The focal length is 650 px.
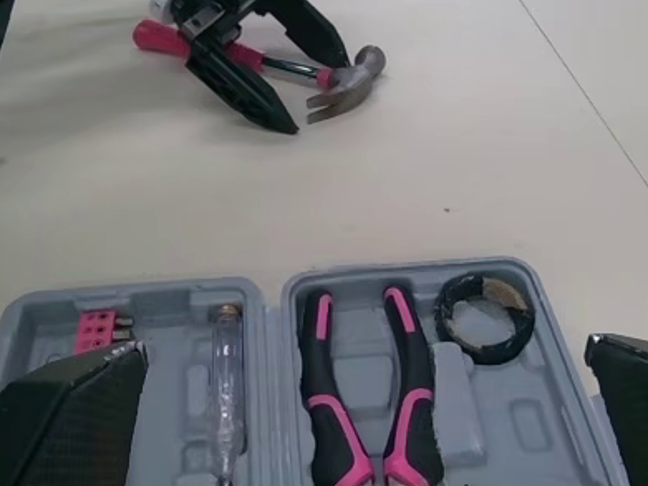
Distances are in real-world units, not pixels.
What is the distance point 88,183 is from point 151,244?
0.230 feet

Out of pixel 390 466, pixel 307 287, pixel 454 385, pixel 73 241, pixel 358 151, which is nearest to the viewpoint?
pixel 390 466

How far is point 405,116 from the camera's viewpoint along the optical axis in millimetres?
427

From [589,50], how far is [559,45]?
2.1cm

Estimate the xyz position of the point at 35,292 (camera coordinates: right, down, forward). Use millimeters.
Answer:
(-136, 23, 303)

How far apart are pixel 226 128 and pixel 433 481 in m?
0.26

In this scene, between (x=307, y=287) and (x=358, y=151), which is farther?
(x=358, y=151)

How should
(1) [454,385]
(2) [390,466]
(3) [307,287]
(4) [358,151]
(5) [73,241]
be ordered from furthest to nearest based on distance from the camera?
1. (4) [358,151]
2. (5) [73,241]
3. (3) [307,287]
4. (1) [454,385]
5. (2) [390,466]

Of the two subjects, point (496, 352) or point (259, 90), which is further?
point (259, 90)

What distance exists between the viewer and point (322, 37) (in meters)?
0.44

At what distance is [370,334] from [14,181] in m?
0.24

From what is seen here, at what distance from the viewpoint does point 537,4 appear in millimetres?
533

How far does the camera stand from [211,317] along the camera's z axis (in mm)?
299

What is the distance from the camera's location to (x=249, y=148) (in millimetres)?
403

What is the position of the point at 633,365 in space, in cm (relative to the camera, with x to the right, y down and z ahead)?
(4.2, 1.7, 8.8)

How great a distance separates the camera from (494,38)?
1.622 feet

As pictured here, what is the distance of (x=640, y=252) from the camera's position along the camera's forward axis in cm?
34.3

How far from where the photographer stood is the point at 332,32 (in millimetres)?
442

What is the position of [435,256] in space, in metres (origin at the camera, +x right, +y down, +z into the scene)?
(0.057, 0.007, 0.339)

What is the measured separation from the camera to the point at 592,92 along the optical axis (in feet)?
1.47

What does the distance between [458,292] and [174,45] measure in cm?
28.6

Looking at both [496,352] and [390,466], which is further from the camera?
[496,352]

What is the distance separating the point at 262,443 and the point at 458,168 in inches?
8.41
